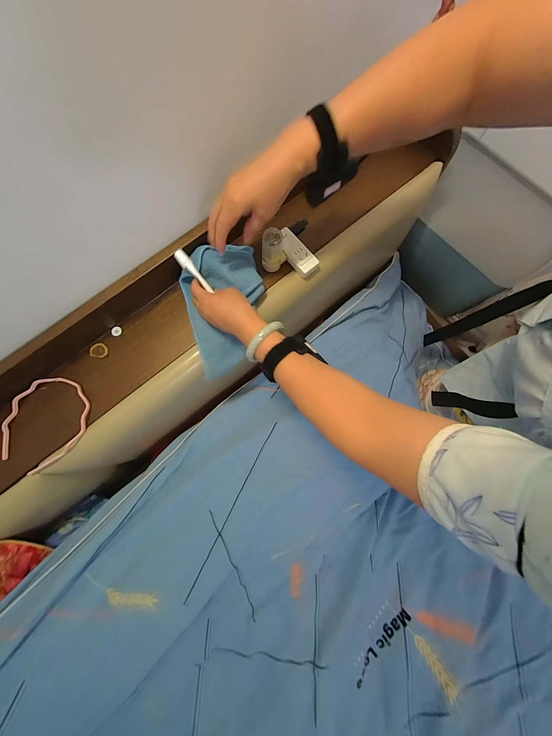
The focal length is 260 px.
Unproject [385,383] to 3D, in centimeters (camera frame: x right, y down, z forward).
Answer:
(25.2, 3.5, 59.7)

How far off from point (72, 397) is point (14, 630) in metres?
0.37

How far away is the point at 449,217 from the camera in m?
0.75

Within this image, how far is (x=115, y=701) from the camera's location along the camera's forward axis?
0.49 m

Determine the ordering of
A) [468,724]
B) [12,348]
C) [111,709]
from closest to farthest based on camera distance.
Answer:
[12,348] → [111,709] → [468,724]

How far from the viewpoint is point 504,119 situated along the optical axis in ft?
0.84

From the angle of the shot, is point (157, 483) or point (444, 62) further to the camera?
point (157, 483)

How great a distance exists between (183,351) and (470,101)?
1.522ft

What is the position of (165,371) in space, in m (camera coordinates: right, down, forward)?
(-0.186, 0.005, 0.440)

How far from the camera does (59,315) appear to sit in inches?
15.24

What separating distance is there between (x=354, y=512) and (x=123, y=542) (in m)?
0.48

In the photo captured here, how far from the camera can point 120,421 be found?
0.44 m

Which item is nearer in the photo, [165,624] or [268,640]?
[165,624]

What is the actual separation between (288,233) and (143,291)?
277mm

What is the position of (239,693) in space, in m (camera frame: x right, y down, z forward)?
(-0.093, 0.834, 0.668)

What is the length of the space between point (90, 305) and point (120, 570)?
0.47 m

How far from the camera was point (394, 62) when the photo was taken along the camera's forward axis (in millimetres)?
255

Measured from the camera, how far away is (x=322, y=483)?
21.98 inches

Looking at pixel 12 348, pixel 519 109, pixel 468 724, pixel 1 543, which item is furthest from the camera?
pixel 468 724

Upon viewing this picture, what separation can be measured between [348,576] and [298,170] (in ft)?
2.57

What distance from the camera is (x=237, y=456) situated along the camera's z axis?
544 mm

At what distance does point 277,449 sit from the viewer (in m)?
0.54

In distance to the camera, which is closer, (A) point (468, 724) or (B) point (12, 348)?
(B) point (12, 348)
